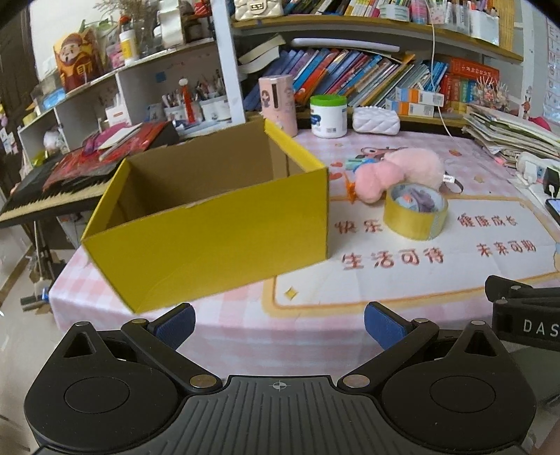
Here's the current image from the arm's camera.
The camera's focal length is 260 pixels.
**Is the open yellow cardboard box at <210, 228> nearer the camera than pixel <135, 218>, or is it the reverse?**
The open yellow cardboard box at <210, 228>

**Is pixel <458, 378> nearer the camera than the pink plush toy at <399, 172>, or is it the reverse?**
Pixel <458, 378>

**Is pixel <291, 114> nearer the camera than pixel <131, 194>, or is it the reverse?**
Pixel <131, 194>

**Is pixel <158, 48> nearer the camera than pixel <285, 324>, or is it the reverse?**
Pixel <285, 324>

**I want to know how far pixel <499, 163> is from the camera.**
47.6 centimeters

